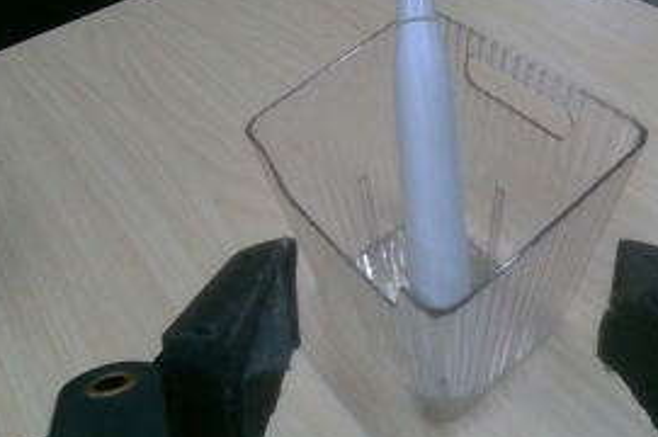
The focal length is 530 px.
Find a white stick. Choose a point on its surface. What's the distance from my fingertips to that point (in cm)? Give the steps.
Where the fingertips would meet: at (446, 268), depth: about 11.2 cm
White stick: at (426, 100), depth: about 19.9 cm
Ahead = object depth - fingertip depth = 19.9 - 11.2 = 8.7 cm
Right of the fingertips: about -0.1 cm
Down from the fingertips: about -5.8 cm
Straight-line distance = sqrt(ahead^2 + right^2 + down^2) = sqrt(8.7^2 + (-0.1)^2 + (-5.8)^2) = 10.5 cm
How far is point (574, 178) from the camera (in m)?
0.199
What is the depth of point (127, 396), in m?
0.061
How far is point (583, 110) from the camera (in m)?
0.177
